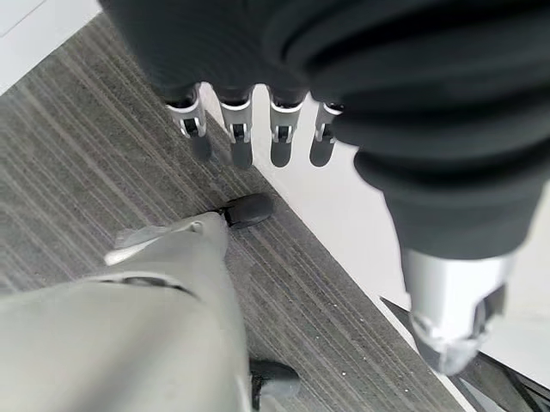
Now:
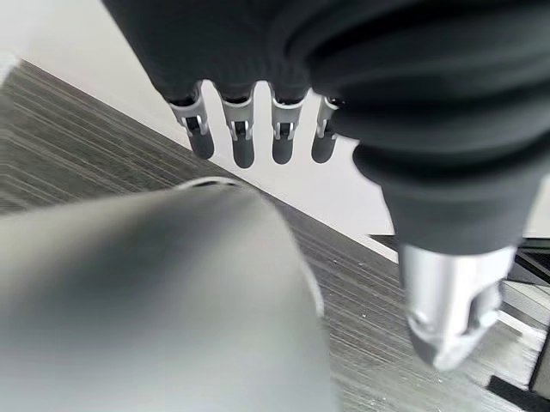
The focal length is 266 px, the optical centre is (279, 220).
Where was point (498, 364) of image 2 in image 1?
out of view
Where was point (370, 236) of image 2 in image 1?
[382, 299]
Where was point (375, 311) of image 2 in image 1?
[358, 374]
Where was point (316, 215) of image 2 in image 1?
[334, 251]
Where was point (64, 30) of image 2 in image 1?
out of view
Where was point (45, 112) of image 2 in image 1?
[118, 60]
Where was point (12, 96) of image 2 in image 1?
[95, 36]
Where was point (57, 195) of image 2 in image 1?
[99, 140]
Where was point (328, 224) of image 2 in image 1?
[343, 265]
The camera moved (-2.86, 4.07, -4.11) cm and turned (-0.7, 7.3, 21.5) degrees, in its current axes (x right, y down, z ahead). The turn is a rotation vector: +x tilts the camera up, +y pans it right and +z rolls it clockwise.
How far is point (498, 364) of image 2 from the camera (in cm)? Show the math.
Same point in image 1: out of view, so can't triangulate
Depth by eye ≈ 78.3 cm
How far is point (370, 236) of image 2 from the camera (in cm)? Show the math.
Same point in image 1: (382, 299)
Lens distortion: small
Corrected for the turn = (382, 299) rotated by (0.7, -7.3, -21.5) degrees = (365, 257)
Disparity in y = 257 - 236 = 21 px
Pixels from centre = 257 - 220 = 37 px
Depth = (focal length * move down - pixels from centre * move ahead) / disparity = (266 * 4.07 - 37 * (-4.11)) / 21 = (1082.62 - (-152.07)) / 21 = 1234.69 / 21 = 58.8 cm
